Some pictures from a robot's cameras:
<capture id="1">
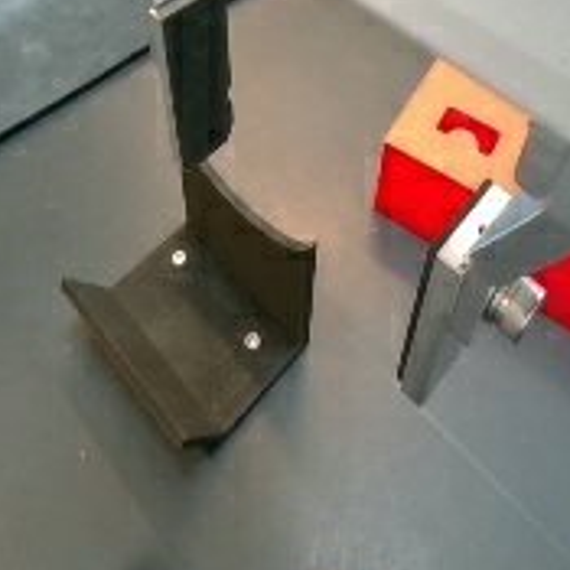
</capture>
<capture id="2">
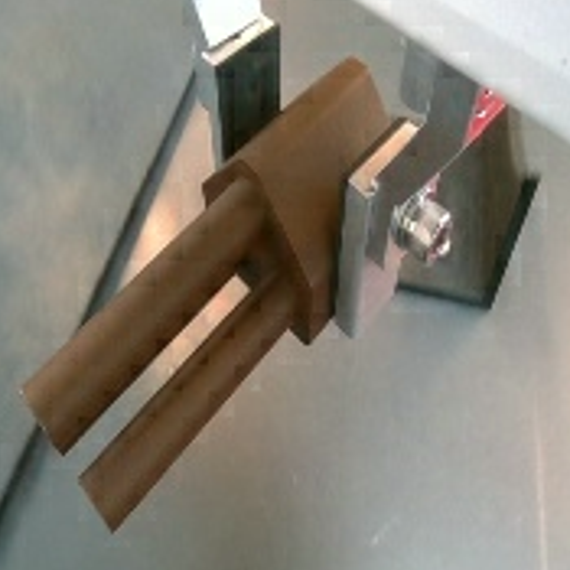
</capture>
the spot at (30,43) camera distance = 30.6 centimetres
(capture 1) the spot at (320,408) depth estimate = 32.0 centimetres
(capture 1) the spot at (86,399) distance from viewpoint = 31.8 centimetres
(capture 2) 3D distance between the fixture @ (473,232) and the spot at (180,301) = 25.5 centimetres
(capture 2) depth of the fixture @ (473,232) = 32.1 centimetres
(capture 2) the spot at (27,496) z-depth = 23.9 centimetres
